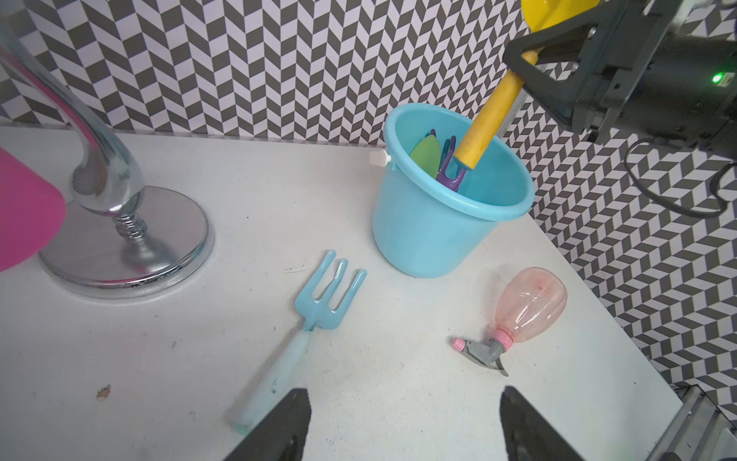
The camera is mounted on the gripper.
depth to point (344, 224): 44.9 cm.
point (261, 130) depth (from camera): 52.3 cm.
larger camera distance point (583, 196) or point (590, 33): Point (583, 196).
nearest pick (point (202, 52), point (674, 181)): Point (202, 52).
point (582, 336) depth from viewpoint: 48.1 cm.
